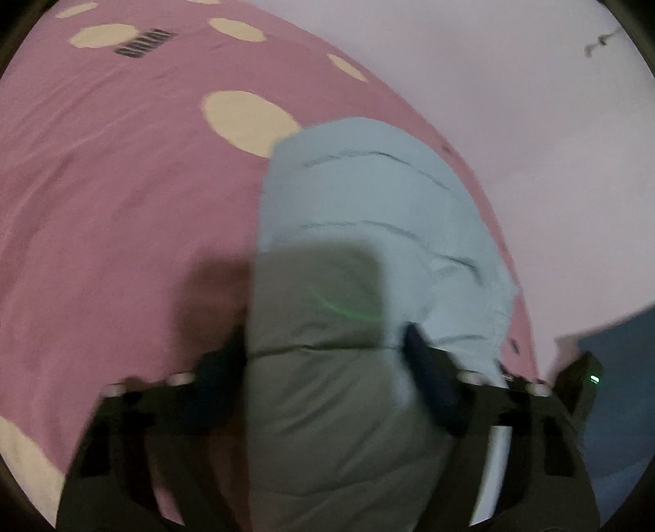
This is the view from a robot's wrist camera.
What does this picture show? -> A black two-fingered gripper is positioned around a pale blue-grey quilted item lying on pink fabric with cream spots, with a pale surface beyond it.
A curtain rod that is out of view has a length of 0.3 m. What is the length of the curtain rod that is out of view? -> The curtain rod is 0.3 m long.
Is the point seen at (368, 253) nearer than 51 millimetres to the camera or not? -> No
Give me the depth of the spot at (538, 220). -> 684 millimetres
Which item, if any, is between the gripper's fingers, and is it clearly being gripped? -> A padded, pale blue-grey quilted item is between the fingers, but it isn't clear whether it is firmly gripped.
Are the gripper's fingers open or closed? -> The gripper is open, with its fingers spread apart.
